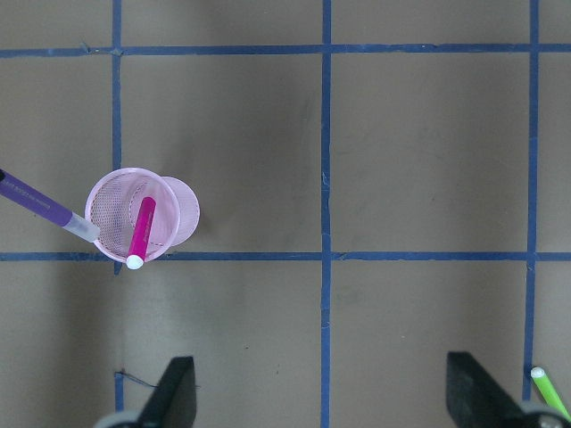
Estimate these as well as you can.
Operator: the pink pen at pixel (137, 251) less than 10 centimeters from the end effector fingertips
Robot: no
